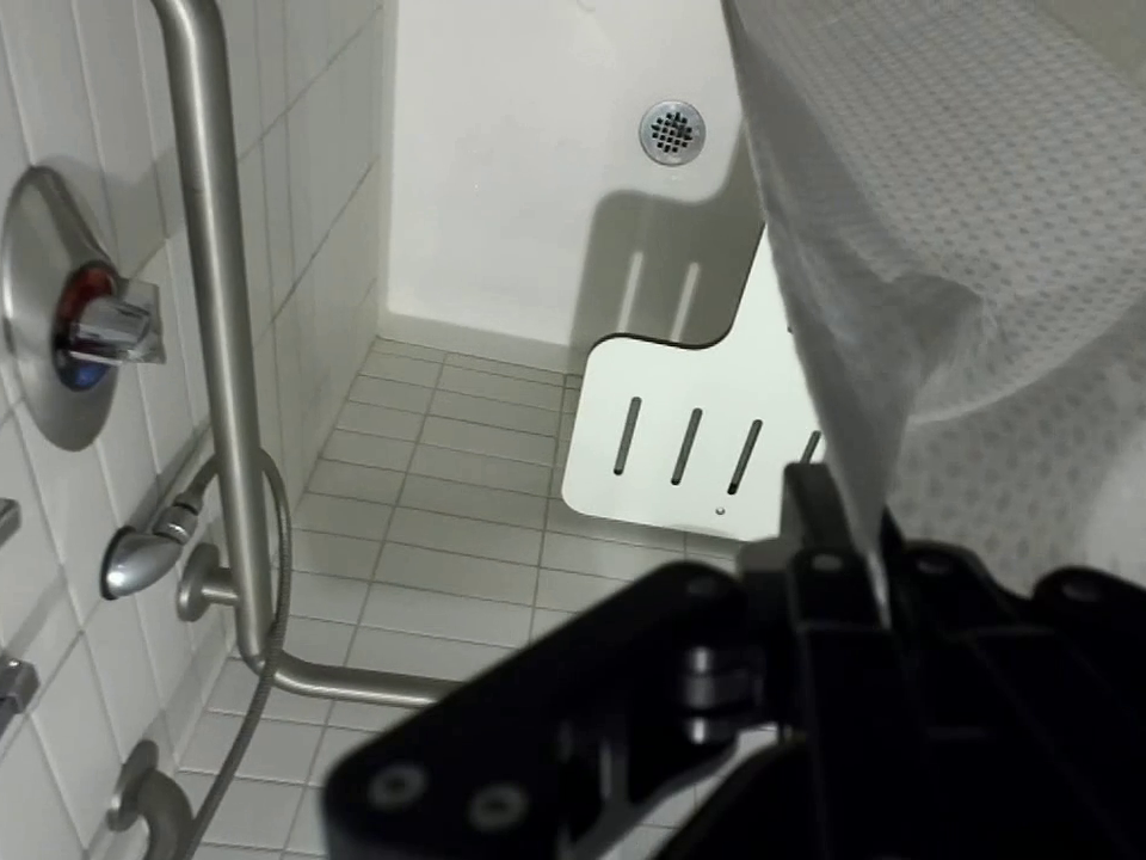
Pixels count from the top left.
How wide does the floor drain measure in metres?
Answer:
0.12
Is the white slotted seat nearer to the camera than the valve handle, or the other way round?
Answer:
valve handle
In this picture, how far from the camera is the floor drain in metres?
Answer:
1.53
